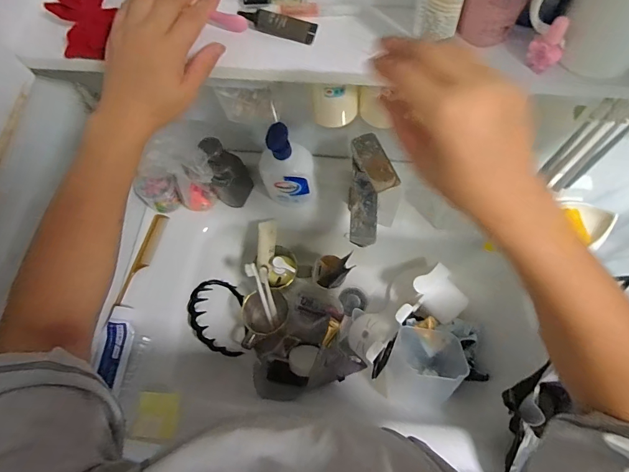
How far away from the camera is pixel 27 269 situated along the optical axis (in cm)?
33.7

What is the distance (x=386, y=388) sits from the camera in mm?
653

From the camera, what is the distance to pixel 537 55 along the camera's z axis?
32.9cm

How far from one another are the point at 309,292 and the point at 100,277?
47.3 cm

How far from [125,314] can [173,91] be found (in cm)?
45.9

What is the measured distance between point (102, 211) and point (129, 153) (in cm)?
6.0

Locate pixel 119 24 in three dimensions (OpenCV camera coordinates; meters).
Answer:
(-0.165, -0.180, 0.329)

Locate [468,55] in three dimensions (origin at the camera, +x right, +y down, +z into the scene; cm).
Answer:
(9.0, -10.5, 21.1)

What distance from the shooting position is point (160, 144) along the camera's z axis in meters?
0.588

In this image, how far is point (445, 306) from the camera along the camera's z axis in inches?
26.92

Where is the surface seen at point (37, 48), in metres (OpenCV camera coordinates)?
(-0.296, -0.201, 0.420)

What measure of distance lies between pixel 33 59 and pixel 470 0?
0.449m

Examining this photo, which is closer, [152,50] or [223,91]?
[152,50]

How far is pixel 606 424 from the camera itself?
24.9 centimetres

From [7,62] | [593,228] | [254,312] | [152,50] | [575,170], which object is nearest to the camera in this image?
[152,50]

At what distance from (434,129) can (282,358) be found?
0.593 metres

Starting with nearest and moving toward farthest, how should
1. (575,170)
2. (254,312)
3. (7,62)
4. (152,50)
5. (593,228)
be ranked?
(152,50) → (7,62) → (575,170) → (593,228) → (254,312)

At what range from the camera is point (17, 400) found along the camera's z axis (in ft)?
0.958

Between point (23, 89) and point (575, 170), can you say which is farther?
point (575, 170)

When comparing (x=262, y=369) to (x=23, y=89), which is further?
(x=262, y=369)

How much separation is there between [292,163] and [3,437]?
0.455m

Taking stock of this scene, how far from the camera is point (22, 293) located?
336 millimetres

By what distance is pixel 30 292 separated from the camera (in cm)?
33.9
